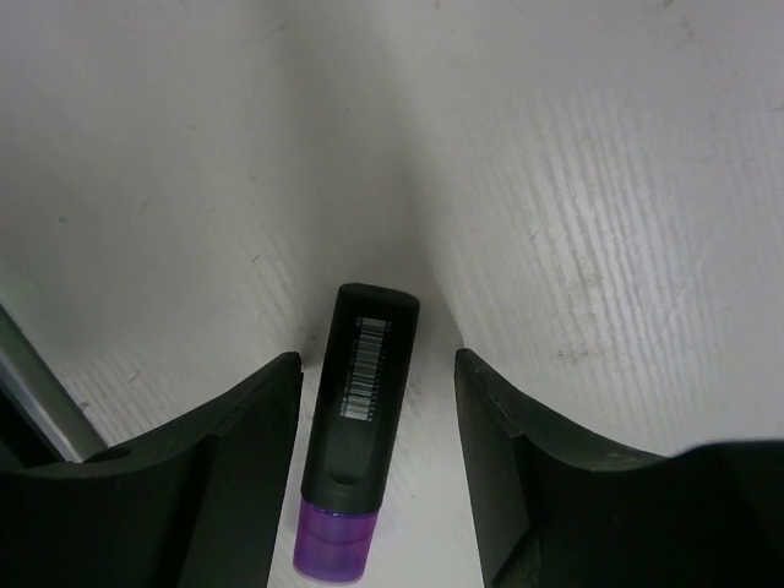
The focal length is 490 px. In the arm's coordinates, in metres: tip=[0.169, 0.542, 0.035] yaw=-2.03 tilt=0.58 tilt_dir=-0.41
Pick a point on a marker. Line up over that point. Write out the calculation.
Marker: at (374, 319)
Where the gripper would land: (377, 359)
Gap right in the picture ≈ 0.001 m
Gap up in the picture ≈ 0.017 m
Picture right, in the arm's axes = (cos(yaw), sin(yaw)) = (cos(-2.03), sin(-2.03)) = (-0.443, -0.896)
Picture up, in the arm's axes = (-sin(yaw), cos(yaw)) = (0.896, -0.443)
Move = gap right × picture right + gap up × picture up = 0.001 × (-0.443, -0.896) + 0.017 × (0.896, -0.443) = (0.015, -0.008) m
Target = tip + move = (0.169, 0.542) + (0.015, -0.008) = (0.184, 0.534) m
Distance to move = √(0.015² + (-0.008)²) = 0.017 m
Lined up before the move (within 0.02 m)? 0.017 < 0.02, so yes
